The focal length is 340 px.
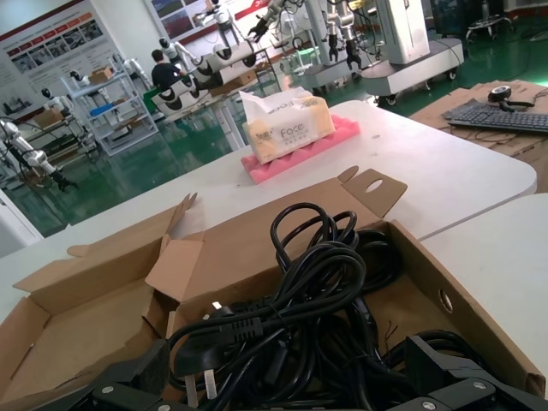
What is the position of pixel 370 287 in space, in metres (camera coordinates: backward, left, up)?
(-0.321, -0.091, -0.077)

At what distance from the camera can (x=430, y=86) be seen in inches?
114.85

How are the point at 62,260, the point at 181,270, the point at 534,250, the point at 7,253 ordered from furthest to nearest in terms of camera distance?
the point at 7,253 → the point at 62,260 → the point at 181,270 → the point at 534,250

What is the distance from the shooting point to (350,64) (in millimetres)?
2399

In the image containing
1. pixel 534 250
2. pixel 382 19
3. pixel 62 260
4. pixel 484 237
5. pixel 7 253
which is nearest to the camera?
pixel 534 250

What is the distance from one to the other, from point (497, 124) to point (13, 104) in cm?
784.2

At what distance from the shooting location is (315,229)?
0.385 metres

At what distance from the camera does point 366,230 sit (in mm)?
328

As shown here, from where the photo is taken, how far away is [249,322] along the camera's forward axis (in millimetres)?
248

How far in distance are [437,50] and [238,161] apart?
8.674ft

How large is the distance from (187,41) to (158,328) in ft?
24.585

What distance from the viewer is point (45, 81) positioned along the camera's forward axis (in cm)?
628.9

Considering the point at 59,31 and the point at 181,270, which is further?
the point at 59,31

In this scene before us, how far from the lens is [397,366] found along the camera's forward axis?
0.838 ft

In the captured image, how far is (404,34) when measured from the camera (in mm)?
2658

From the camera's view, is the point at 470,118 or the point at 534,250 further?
the point at 470,118

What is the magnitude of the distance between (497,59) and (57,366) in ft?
12.679

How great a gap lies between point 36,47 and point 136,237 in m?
7.518

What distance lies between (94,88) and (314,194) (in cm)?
658.1

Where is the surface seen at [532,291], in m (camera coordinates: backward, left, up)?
(-0.269, -0.208, -0.068)

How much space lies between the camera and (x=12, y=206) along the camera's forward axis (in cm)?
216.1

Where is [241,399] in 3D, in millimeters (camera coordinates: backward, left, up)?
(-240, 24, -138)
